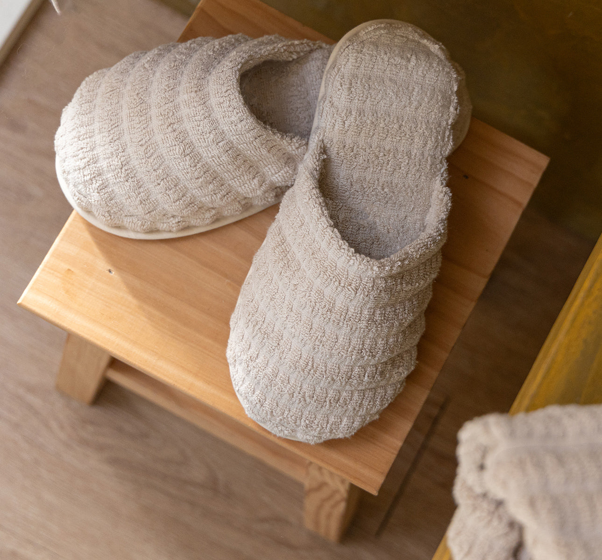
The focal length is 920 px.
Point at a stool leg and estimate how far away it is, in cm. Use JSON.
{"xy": [329, 502], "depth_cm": 72.9}
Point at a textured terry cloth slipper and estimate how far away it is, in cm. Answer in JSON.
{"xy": [353, 240], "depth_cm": 59.2}
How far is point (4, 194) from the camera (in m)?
0.83
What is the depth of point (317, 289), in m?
0.56
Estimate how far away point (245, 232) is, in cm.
65.3
